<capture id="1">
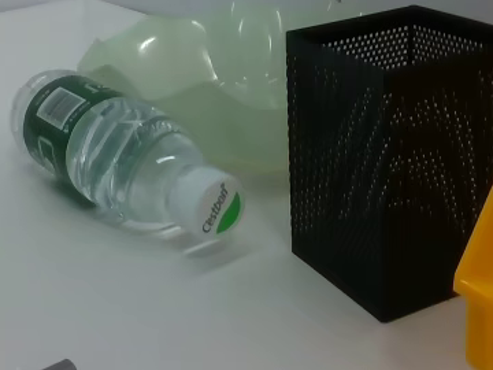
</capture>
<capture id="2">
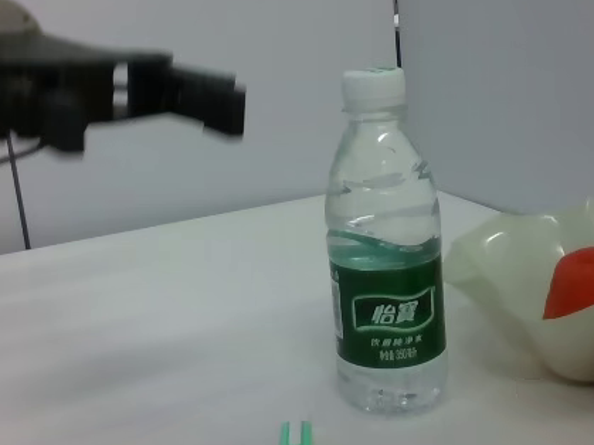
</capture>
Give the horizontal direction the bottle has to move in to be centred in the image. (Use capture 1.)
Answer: right
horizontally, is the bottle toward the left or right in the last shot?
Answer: right
